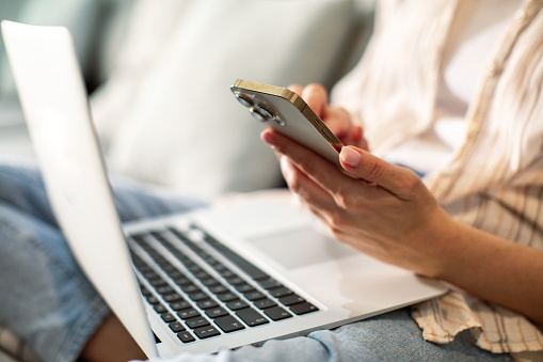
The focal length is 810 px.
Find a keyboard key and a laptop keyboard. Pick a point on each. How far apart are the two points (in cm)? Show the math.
Keyboard key: pixel (236, 258), depth ≈ 75.8 cm
Laptop keyboard: pixel (208, 285), depth ≈ 69.8 cm
Difference in the image plane ≈ 2.8 cm
Depth difference = 75.8 − 69.8 = 6.0 cm
Straight-line distance = √(difference in the image plane² + depth difference²) = √(2.8² + 6.0²) = 6.6 cm
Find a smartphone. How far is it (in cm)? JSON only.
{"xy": [288, 116], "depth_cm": 59.7}
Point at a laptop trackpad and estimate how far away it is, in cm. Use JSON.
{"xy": [301, 248], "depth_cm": 78.0}
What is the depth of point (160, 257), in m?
0.773
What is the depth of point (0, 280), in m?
0.738
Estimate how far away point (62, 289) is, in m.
0.753
